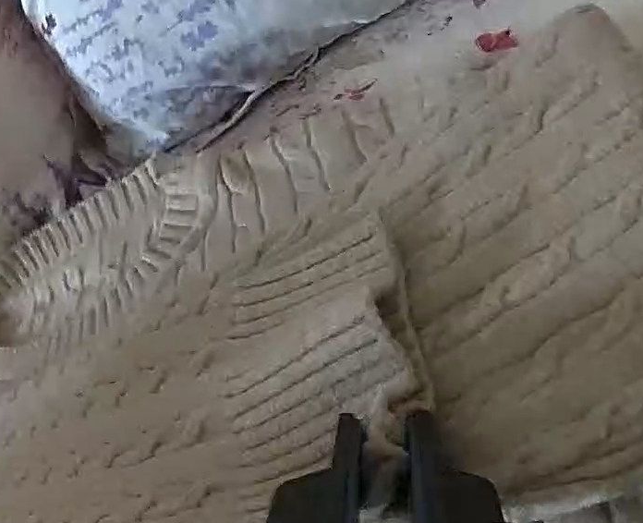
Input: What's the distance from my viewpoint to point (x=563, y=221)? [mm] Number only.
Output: 129
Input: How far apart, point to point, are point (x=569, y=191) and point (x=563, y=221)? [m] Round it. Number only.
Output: 0.01
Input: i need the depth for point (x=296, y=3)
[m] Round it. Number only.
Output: 0.24
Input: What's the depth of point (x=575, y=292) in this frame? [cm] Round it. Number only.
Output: 12
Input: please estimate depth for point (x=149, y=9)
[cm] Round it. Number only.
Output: 24
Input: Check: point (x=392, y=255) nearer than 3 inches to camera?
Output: no
